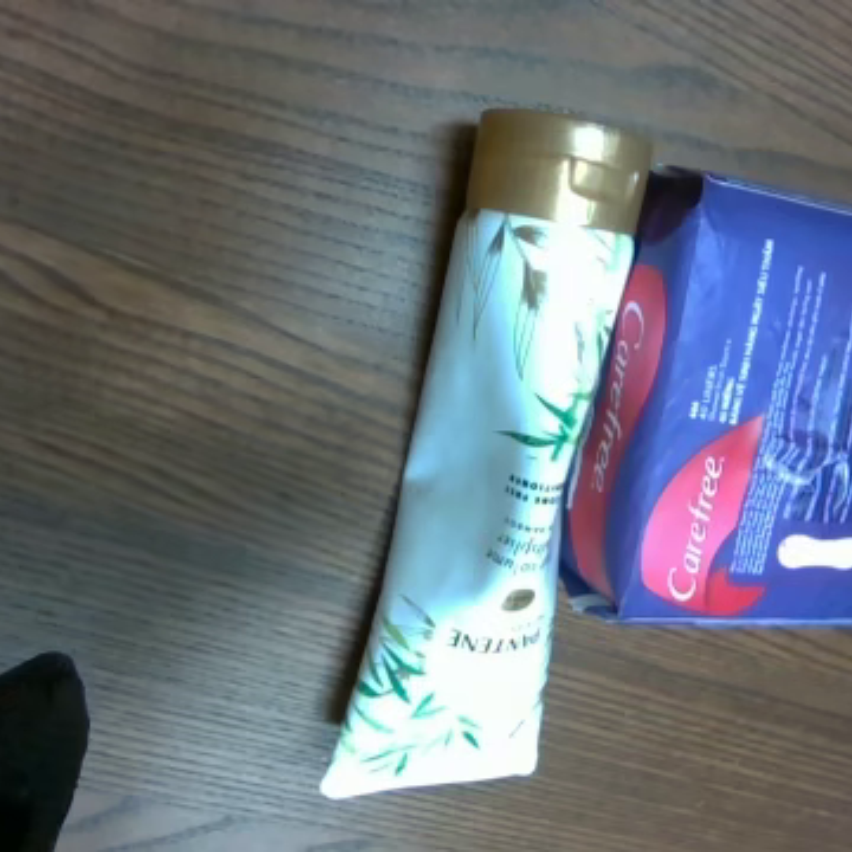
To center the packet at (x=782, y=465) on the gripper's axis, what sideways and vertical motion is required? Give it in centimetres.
Shift 8 centimetres to the right and 3 centimetres down.

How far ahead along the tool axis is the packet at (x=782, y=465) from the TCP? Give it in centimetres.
About 11 centimetres, forward only.

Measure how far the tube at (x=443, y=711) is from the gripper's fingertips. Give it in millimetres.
Approximately 144 millimetres.

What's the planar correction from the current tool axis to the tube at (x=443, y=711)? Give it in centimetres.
The in-plane displacement from the gripper axis to the tube at (x=443, y=711) amounts to 1 centimetre to the left and 10 centimetres down.

